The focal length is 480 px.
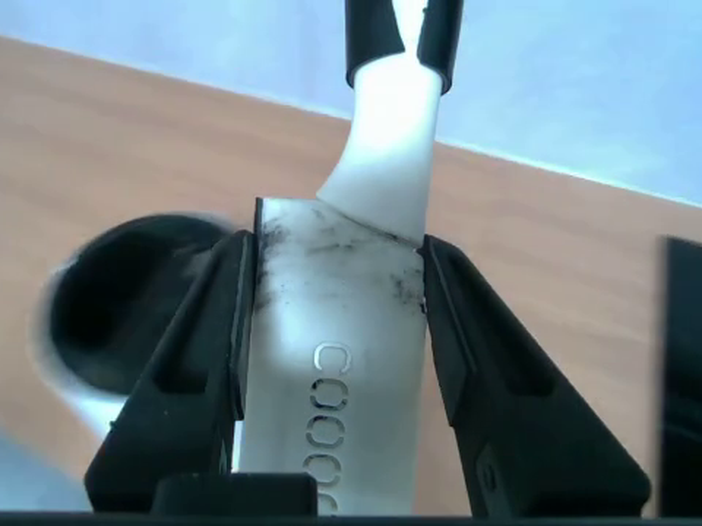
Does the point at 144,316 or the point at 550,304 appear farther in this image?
the point at 550,304

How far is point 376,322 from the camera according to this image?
12.9cm

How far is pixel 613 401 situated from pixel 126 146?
0.757 meters

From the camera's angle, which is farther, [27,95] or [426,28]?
[27,95]

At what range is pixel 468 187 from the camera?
26.85 inches

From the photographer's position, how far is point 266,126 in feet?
2.565

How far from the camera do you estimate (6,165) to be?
72.1cm

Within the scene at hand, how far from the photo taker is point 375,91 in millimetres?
140

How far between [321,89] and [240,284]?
695 mm

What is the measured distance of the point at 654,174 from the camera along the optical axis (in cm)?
65.2

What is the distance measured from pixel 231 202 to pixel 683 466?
582mm

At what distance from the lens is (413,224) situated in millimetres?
138

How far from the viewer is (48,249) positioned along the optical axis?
1.970ft

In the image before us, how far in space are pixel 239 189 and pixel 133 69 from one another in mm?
404

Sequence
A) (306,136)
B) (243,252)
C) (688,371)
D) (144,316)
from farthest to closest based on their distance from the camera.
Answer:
(306,136) → (688,371) → (144,316) → (243,252)

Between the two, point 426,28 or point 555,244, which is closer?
point 426,28

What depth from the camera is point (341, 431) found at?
0.400 ft

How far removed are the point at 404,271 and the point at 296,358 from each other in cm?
3.8

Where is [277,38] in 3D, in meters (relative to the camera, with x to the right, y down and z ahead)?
(-0.113, -0.339, 0.714)

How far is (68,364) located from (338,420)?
0.753ft

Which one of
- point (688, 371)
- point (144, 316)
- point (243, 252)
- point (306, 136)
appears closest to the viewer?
point (243, 252)

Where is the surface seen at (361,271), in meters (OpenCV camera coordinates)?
(0.002, 0.002, 0.131)

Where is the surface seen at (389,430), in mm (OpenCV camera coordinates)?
(9, 42, 122)
